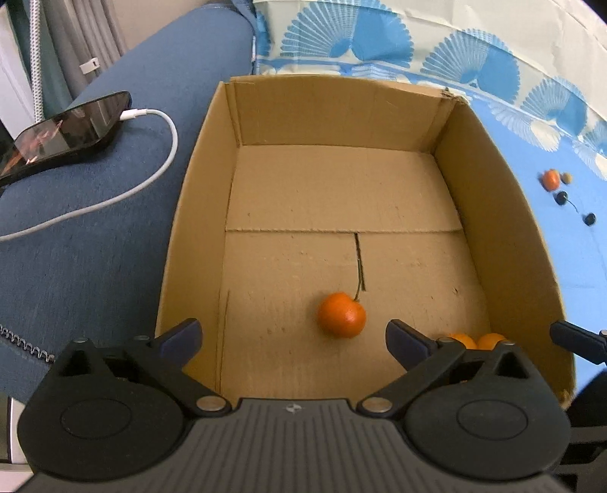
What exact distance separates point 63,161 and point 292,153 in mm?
260

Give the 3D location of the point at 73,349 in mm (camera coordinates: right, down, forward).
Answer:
(-78, 34, 72)

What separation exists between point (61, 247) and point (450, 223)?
0.368 metres

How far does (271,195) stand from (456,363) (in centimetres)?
26.4

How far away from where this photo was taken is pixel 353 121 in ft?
1.023

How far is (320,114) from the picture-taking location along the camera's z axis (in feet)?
0.999

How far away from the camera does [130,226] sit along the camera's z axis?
0.600 feet

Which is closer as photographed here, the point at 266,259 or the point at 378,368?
the point at 378,368

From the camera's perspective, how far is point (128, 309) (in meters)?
0.175

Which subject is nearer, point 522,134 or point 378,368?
point 378,368

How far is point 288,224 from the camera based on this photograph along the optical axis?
0.292 metres

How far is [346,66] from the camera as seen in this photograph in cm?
49.2

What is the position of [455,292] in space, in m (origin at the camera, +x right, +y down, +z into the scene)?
(0.163, 0.041, 0.255)

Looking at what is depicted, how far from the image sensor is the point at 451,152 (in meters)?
0.301

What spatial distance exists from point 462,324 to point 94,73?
0.845 metres

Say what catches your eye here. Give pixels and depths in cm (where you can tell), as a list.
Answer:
- open cardboard box (505, 212): 21.6 cm
- white charging cable (141, 186)
- phone (64, 132)
- stem (359, 286): 26.4 cm

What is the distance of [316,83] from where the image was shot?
26.8cm

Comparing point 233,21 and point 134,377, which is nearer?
point 134,377
